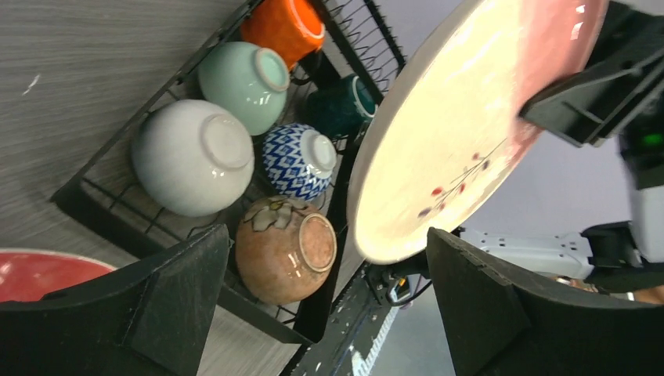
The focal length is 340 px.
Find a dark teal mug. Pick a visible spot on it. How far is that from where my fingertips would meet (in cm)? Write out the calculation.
Where the fingertips would meet: at (324, 230), depth ≈ 14.9 cm
Dark teal mug: at (340, 107), depth ≈ 51.0 cm
Forward = object depth - fingertip depth = 51.0 - 14.9 = 36.1 cm
Right of the fingertips ≈ 1.6 cm
Down from the fingertips ≈ -14.0 cm
Distance = sqrt(forward^2 + right^2 + down^2) = sqrt(36.1^2 + 1.6^2 + (-14.0)^2) = 38.8 cm
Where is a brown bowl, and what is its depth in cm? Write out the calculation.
Pixel: (284, 239)
Edges: (286, 197), (286, 303)
Size in the image = 303 - 197 = 106 px
Real size ≈ 11.5 cm
Depth = focal length * real size / size in the image = 340 * 11.5 / 106 = 36.9 cm
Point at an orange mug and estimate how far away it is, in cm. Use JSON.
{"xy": [284, 27], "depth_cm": 42.5}
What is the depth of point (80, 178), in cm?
23.8
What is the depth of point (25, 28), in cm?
28.9
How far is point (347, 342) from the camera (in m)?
0.52
